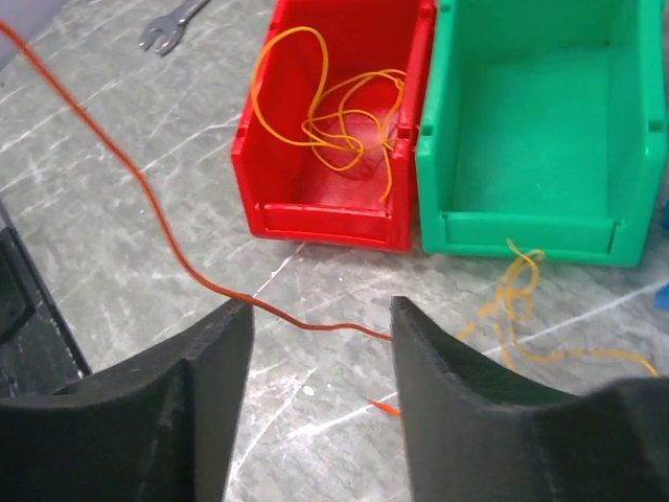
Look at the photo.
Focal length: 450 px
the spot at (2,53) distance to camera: 60.3 cm
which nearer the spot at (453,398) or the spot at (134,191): the spot at (453,398)
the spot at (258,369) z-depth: 33.3 cm
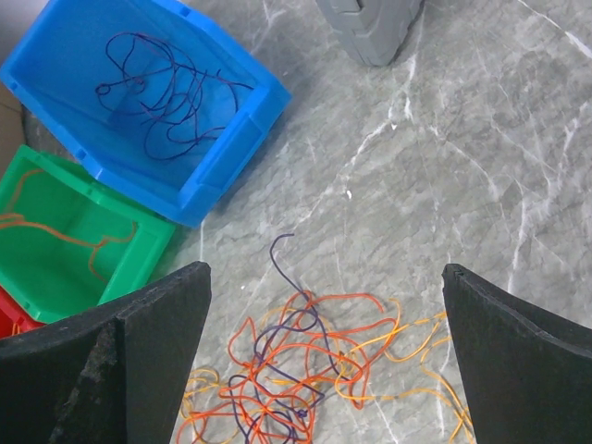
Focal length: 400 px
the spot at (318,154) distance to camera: 37.5 cm
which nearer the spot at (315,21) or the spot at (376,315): the spot at (376,315)
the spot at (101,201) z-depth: 36.6 cm
